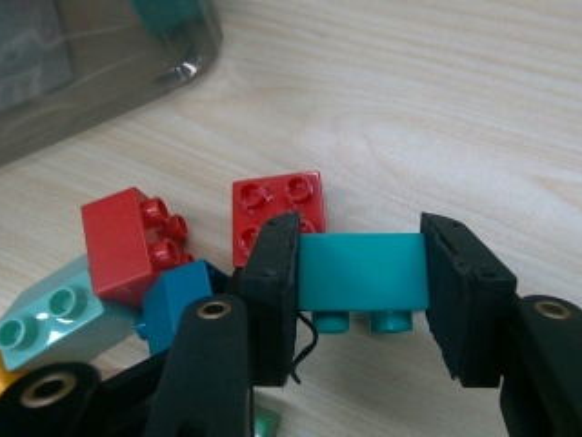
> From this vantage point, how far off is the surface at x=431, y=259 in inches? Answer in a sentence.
The depth of the surface at x=431, y=259 is 3.5 in.
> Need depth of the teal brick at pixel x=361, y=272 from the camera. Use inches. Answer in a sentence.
The camera sees the teal brick at pixel x=361, y=272 at a depth of 3.6 in.
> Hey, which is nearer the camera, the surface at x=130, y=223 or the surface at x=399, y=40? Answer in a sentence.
Between the surface at x=130, y=223 and the surface at x=399, y=40, the lens is nearest to the surface at x=130, y=223.
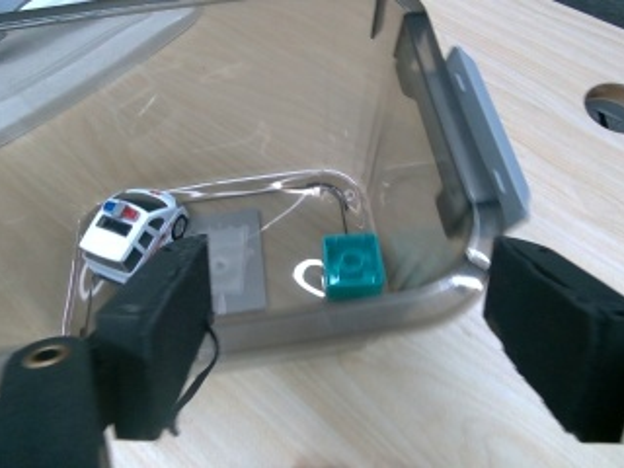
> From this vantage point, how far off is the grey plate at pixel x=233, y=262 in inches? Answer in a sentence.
The depth of the grey plate at pixel x=233, y=262 is 10.6 in.
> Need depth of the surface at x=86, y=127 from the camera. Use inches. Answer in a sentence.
The camera sees the surface at x=86, y=127 at a depth of 12.8 in.
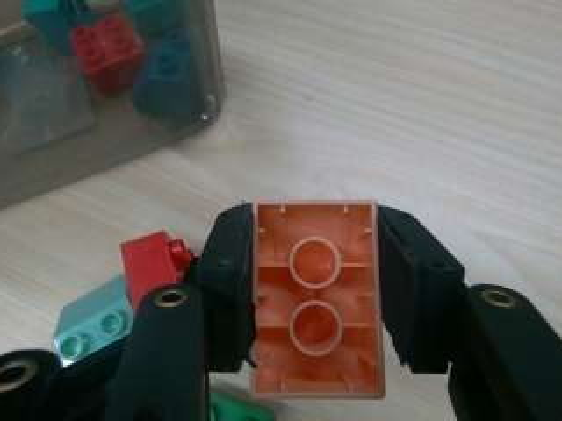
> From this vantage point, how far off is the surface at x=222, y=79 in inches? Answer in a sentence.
The depth of the surface at x=222, y=79 is 7.7 in.
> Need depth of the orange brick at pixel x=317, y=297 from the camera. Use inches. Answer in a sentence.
The camera sees the orange brick at pixel x=317, y=297 at a depth of 3.6 in.
